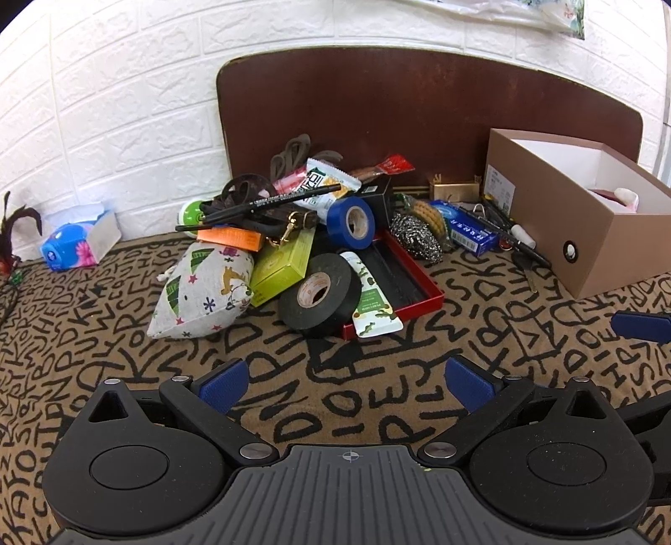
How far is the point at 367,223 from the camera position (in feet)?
1.108

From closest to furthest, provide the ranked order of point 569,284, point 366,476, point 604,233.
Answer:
1. point 366,476
2. point 604,233
3. point 569,284

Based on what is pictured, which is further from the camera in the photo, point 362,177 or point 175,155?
point 175,155

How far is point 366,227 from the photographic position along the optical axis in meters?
0.337

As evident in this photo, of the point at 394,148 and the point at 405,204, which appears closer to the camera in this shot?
the point at 405,204

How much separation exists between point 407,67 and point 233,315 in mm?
397

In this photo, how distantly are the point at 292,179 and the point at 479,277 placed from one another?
0.251 metres

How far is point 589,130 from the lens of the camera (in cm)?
41.6

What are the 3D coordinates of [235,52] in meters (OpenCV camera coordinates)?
(-0.159, -0.329, 0.331)

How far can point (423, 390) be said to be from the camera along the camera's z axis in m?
0.223

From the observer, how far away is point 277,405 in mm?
218

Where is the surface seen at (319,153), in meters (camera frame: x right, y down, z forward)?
(-0.041, -0.187, 0.417)

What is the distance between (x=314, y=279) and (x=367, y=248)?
88 mm

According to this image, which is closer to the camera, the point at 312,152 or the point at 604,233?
the point at 604,233

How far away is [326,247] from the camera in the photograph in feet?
1.107

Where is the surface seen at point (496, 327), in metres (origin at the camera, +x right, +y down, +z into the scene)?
(0.138, 0.040, 0.267)

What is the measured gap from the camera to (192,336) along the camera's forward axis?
24.9cm

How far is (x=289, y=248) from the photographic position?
29.4 centimetres

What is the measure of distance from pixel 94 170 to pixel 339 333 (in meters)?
0.504

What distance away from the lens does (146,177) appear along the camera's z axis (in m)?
0.416

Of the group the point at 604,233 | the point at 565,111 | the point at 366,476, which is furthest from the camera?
the point at 565,111

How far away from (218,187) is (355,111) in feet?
0.793

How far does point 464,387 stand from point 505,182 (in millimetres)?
390
